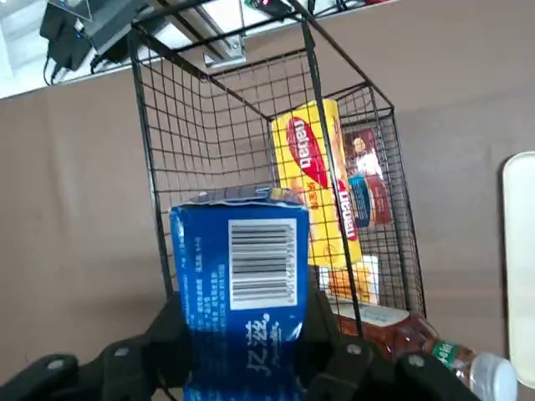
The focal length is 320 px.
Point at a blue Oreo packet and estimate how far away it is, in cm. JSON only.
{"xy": [240, 238], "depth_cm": 10.6}
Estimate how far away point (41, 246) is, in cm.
76.4
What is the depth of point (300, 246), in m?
0.11
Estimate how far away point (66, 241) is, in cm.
74.5
